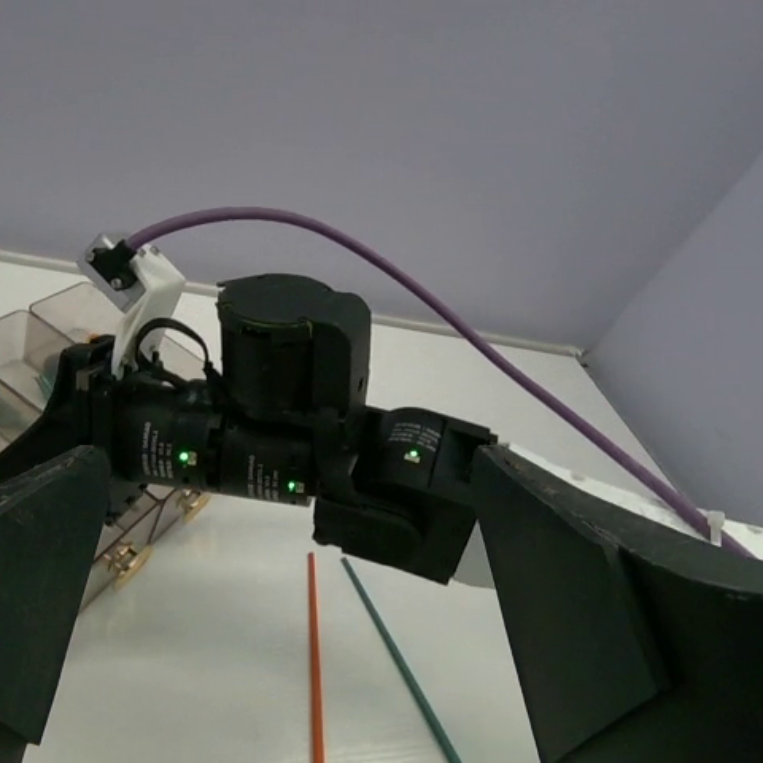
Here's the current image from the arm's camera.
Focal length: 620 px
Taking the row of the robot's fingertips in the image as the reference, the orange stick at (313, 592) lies below it.
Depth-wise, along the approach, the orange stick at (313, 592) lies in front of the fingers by 4.5 inches.
